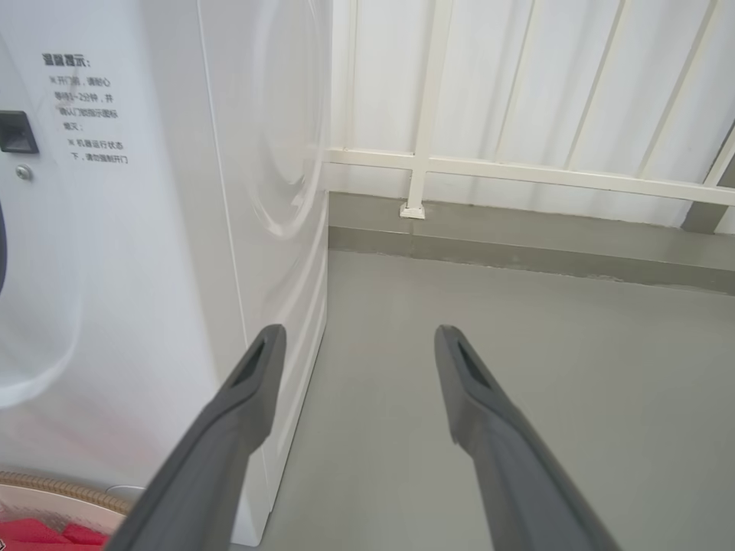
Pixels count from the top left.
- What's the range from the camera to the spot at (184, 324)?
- Roughly 21.3 cm.
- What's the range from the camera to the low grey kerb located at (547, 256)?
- Roughly 97.9 cm.
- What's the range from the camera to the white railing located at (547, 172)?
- Roughly 95.4 cm.
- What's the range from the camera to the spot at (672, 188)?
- Roughly 99.6 cm.
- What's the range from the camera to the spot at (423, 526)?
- Roughly 45.5 cm.
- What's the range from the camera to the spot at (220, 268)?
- Roughly 22.4 cm.
